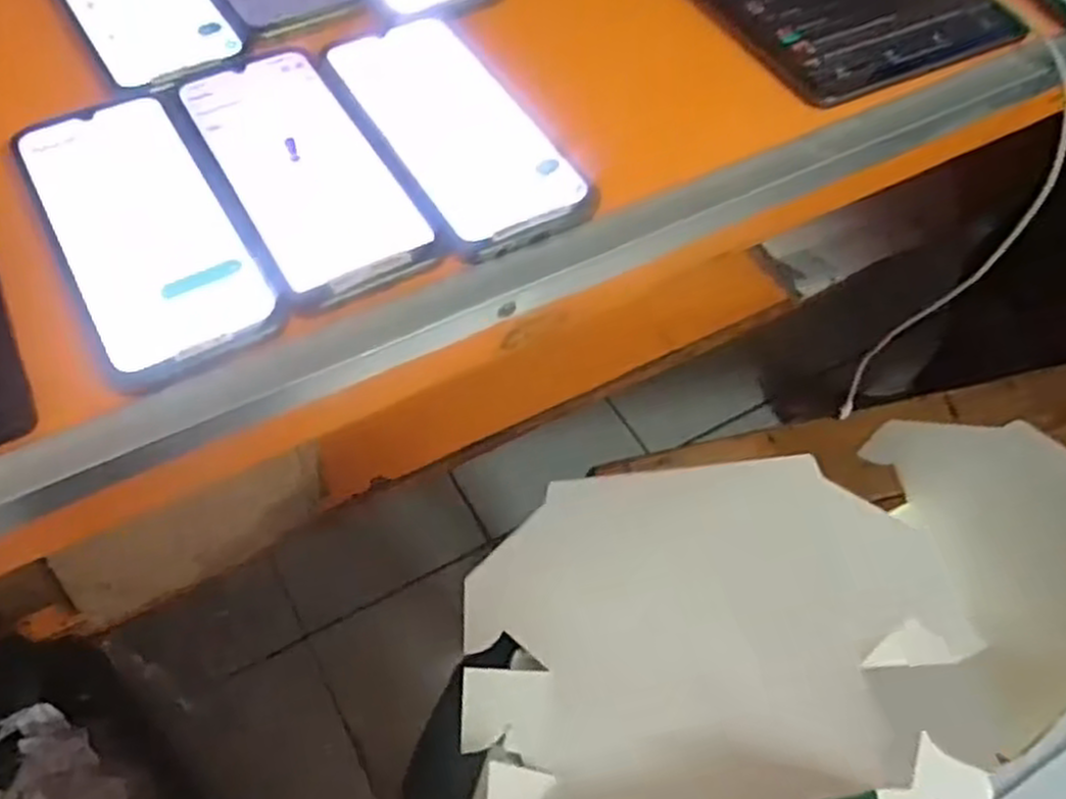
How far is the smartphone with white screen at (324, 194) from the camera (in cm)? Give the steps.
Edges: (248, 61), (377, 287)
Actual size ≈ 12.7 cm
Apparent size = √((377 - 248)² + (287 - 61)²) = 260 px
Focal length ≈ 800 px
Depth = focal length · actual size / apparent size = 800 · 12.7 / 260 = 39.1 cm
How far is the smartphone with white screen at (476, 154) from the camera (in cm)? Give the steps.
Edges: (388, 29), (540, 237)
Actual size ≈ 13.2 cm
Apparent size = √((540 - 388)² + (237 - 29)²) = 258 px
Depth = focal length · actual size / apparent size = 800 · 13.2 / 258 = 40.9 cm
